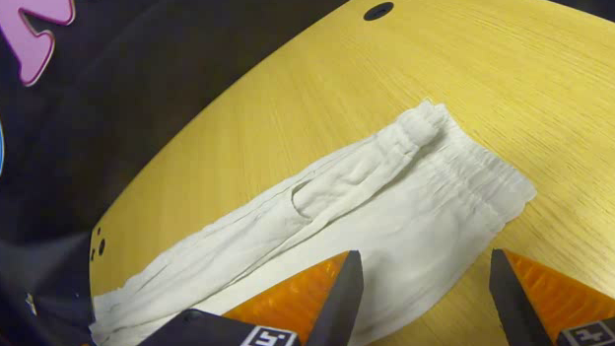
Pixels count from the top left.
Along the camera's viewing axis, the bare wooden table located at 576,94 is 17.4 centimeters out.
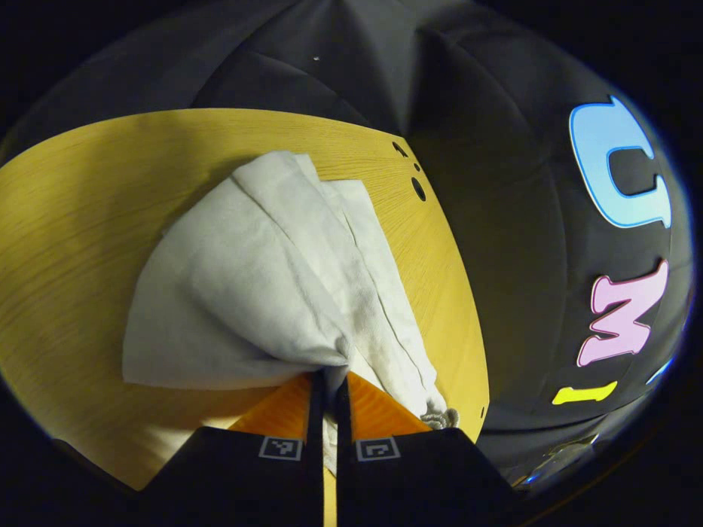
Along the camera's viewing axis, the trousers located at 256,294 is 11.9 centimeters out.
